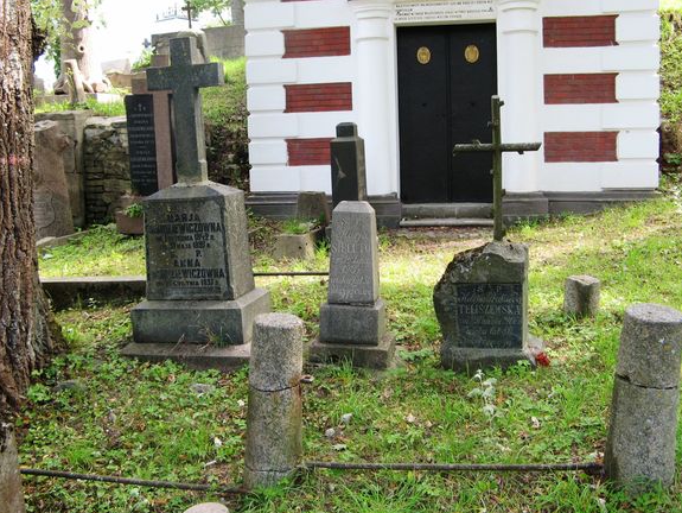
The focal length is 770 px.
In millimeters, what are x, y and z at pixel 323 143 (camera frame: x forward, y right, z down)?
(10705, -248, -1577)

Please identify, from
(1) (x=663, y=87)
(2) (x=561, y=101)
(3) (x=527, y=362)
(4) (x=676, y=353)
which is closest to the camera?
(4) (x=676, y=353)

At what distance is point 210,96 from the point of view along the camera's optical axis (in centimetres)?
1454

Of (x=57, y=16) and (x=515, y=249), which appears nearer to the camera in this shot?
(x=515, y=249)

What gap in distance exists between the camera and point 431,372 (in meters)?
4.88

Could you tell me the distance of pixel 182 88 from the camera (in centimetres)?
559

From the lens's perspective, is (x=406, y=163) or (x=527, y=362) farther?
(x=406, y=163)

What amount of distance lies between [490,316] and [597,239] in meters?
4.30

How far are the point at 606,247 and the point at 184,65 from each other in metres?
4.85

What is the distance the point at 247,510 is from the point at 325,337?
1.83m

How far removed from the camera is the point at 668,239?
7959 millimetres

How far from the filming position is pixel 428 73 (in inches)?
415

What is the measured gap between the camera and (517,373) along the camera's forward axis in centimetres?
476

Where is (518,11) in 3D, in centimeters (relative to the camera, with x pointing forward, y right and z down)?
(981, 227, -313)

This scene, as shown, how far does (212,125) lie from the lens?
12849mm

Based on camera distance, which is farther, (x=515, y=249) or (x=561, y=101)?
(x=561, y=101)

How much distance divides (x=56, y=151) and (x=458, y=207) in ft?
19.2

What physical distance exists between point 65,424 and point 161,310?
1188 millimetres

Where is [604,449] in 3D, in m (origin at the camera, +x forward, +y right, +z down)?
(3.73, 1.27, 0.93)

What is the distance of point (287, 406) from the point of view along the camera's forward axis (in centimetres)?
352

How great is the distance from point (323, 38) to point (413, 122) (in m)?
1.69

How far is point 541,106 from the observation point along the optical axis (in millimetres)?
10198

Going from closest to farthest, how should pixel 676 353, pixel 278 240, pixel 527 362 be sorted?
1. pixel 676 353
2. pixel 527 362
3. pixel 278 240
